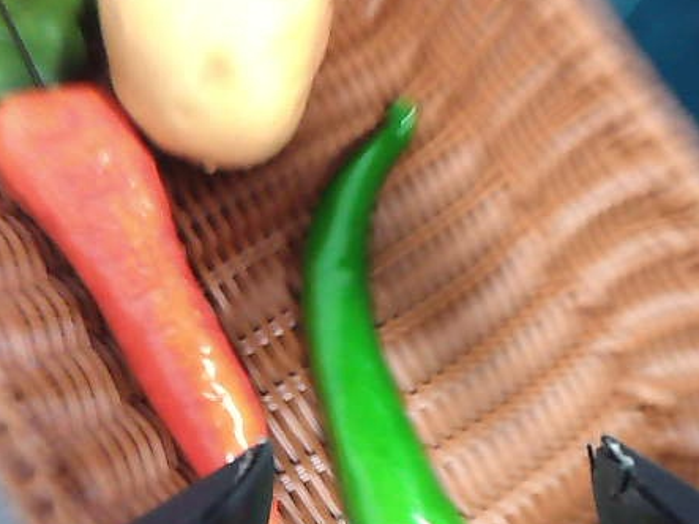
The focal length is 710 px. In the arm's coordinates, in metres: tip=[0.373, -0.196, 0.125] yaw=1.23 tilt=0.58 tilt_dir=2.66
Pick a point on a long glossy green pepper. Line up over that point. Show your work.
Long glossy green pepper: pixel (377, 411)
Where the gripper would land: (414, 466)
Offset right in the image ≈ -0.011 m
Offset up in the image ≈ 0.015 m
Image right, in the arm's axes = (cos(yaw), sin(yaw)) = (cos(1.23), sin(1.23)) = (0.334, 0.942)
Image up, in the arm's axes = (-sin(yaw), cos(yaw)) = (-0.942, 0.334)
Move = offset right × image right + offset up × image up = -0.011 × (0.334, 0.942) + 0.015 × (-0.942, 0.334) = (-0.018, -0.005) m
Goal = tip + move = (0.373, -0.196) + (-0.018, -0.005) = (0.355, -0.201) m
Length of the move = √((-0.018)² + (-0.005)²) = 0.019 m
Lined up to begin with (within 0.02 m)? 0.019 < 0.02, so yes
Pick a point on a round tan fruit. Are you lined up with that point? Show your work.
Round tan fruit: pixel (220, 41)
Where the gripper would land: (414, 466)
Offset right in the image ≈ -0.053 m
Offset up in the image ≈ 0.111 m
Image right, in the arm's axes = (cos(yaw), sin(yaw)) = (cos(1.23), sin(1.23)) = (0.334, 0.942)
Image up, in the arm's axes = (-sin(yaw), cos(yaw)) = (-0.942, 0.334)
Move = offset right × image right + offset up × image up = -0.053 × (0.334, 0.942) + 0.111 × (-0.942, 0.334) = (-0.122, -0.013) m
Goal = tip + move = (0.373, -0.196) + (-0.122, -0.013) = (0.251, -0.209) m
Length of the move = √((-0.122)² + (-0.013)²) = 0.123 m
Lined up (within 0.02 m)? 0.123 ≥ 0.02, so no
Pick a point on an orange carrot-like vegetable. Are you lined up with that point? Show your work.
Orange carrot-like vegetable: pixel (123, 254)
Where the gripper would land: (414, 466)
Offset right in the image ≈ -0.080 m
Offset up in the image ≈ 0.058 m
Image right, in the arm's axes = (cos(yaw), sin(yaw)) = (cos(1.23), sin(1.23)) = (0.334, 0.942)
Image up, in the arm's axes = (-sin(yaw), cos(yaw)) = (-0.942, 0.334)
Move = offset right × image right + offset up × image up = -0.080 × (0.334, 0.942) + 0.058 × (-0.942, 0.334) = (-0.081, -0.056) m
Goal = tip + move = (0.373, -0.196) + (-0.081, -0.056) = (0.292, -0.252) m
Length of the move = √((-0.081)² + (-0.056)²) = 0.098 m
Lined up (within 0.02 m)? 0.098 ≥ 0.02, so no
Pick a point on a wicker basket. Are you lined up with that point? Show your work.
Wicker basket: pixel (628, 335)
Where the gripper would land: (414, 466)
Offset right in the image ≈ 0.076 m
Offset up in the image ≈ 0.044 m
Image right, in the arm's axes = (cos(yaw), sin(yaw)) = (cos(1.23), sin(1.23)) = (0.334, 0.942)
Image up, in the arm's axes = (-sin(yaw), cos(yaw)) = (-0.942, 0.334)
Move = offset right × image right + offset up × image up = 0.076 × (0.334, 0.942) + 0.044 × (-0.942, 0.334) = (-0.016, 0.086) m
Goal = tip + move = (0.373, -0.196) + (-0.016, 0.086) = (0.357, -0.110) m
Length of the move = √((-0.016)² + 0.086²) = 0.087 m
Lined up (within 0.02 m)? 0.087 ≥ 0.02, so no
